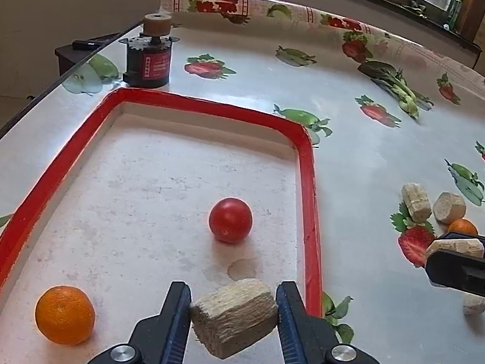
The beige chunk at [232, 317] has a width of 3.1 cm.
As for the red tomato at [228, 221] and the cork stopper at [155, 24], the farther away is the cork stopper.
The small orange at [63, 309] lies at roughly 15.5 cm from the camera.
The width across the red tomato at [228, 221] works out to 3.1 cm.
